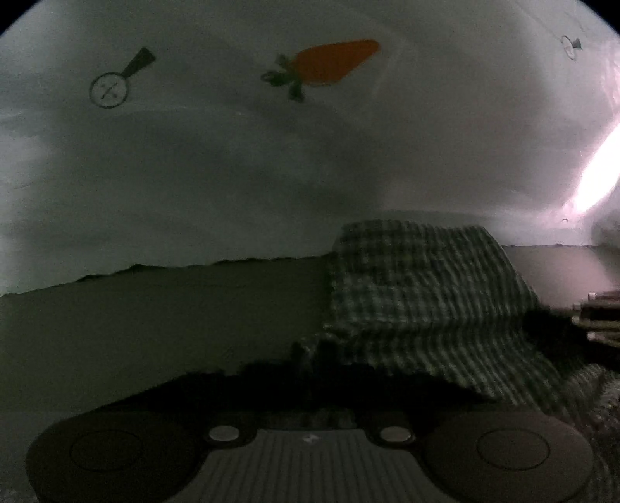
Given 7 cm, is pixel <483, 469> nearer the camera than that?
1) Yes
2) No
1) Yes
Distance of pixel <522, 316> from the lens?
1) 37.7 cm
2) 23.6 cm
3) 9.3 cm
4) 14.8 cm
4) 14.8 cm
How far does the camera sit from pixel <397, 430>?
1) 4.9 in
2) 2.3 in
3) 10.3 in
2) 2.3 in
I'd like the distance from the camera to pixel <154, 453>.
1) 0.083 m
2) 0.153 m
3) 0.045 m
3) 0.045 m
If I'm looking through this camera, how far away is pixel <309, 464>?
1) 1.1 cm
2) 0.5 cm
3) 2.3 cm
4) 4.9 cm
4) 4.9 cm
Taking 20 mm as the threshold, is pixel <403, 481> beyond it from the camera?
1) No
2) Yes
2) Yes
